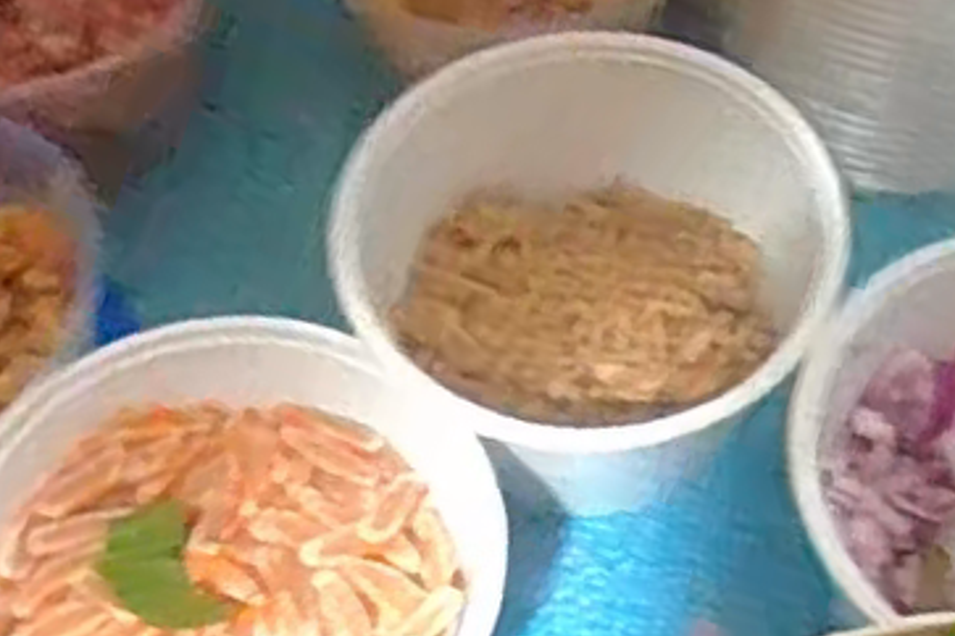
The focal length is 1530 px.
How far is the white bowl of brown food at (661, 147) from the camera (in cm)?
54.9
